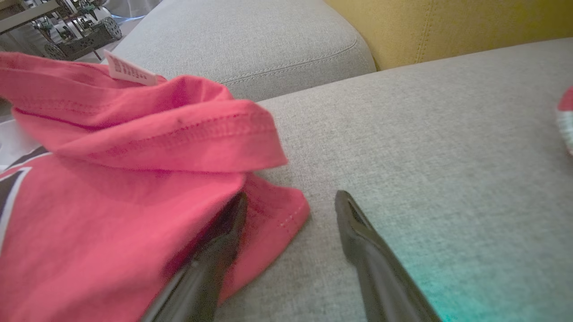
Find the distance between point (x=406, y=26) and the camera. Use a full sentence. Relative to the camera, point (x=406, y=26) sits at a depth of 11.6 inches.
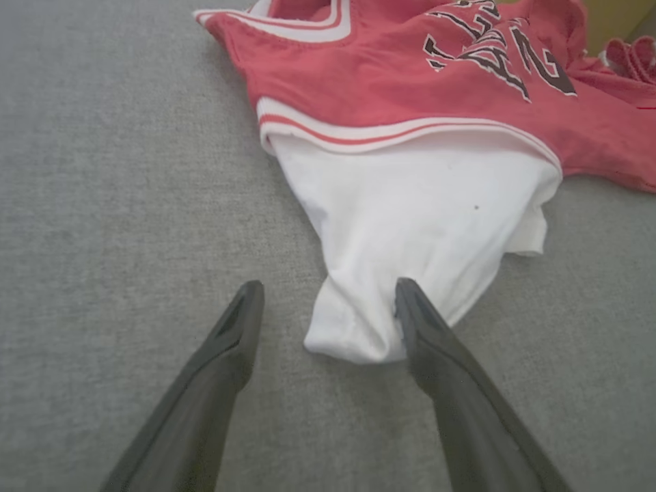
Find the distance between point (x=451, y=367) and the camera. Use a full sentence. Relative to the camera, point (x=451, y=367) sits at a depth of 2.8 inches.
